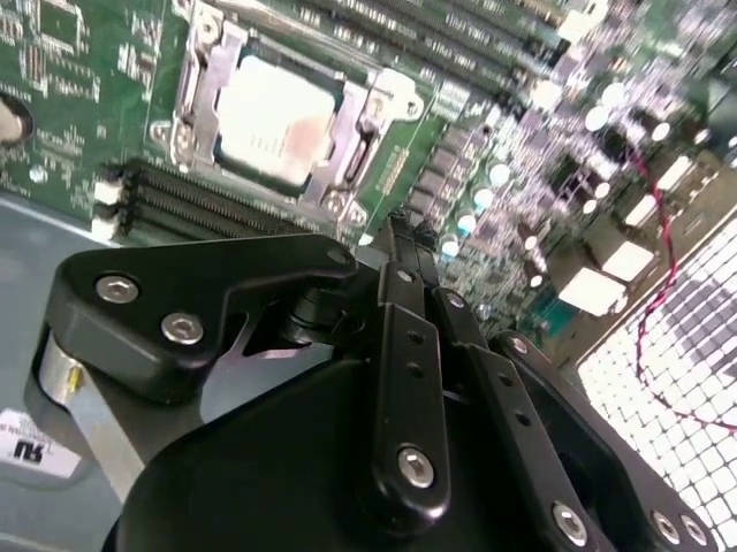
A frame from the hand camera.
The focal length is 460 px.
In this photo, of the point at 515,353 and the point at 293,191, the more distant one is the point at 293,191.
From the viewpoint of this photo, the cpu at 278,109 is 7.1 in away.
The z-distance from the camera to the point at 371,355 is 3.5 in.
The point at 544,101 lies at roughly 6.4 in from the camera.
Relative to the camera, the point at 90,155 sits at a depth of 8.2 in.
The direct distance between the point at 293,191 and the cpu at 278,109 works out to 1.4 in.
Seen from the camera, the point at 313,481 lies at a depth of 2.4 in.
